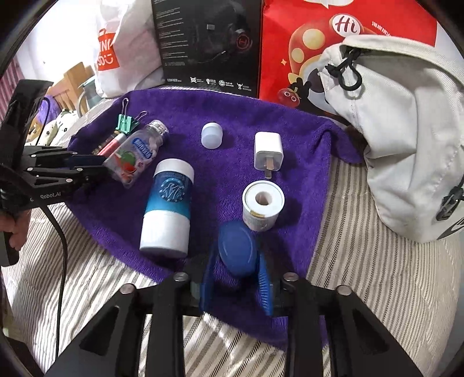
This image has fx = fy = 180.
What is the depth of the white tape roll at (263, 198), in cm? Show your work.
True span ≈ 2.8 cm
Edge pixels: (243, 206), (283, 205)
Span in pixels = √((283 − 243)² + (206 − 205)²) = 40 px
Distance from the camera = focal length × true span ÷ span in pixels = 180 × 2.8 ÷ 40 = 12.6 cm
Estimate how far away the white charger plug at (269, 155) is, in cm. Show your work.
True span ≈ 2.7 cm
Edge pixels: (254, 155), (283, 156)
Span in pixels = √((283 − 254)² + (156 − 155)²) = 29 px
Distance from the camera = focal length × true span ÷ span in pixels = 180 × 2.7 ÷ 29 = 16.8 cm
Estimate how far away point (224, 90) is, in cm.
27.4
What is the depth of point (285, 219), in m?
0.147
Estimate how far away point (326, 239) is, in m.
0.140
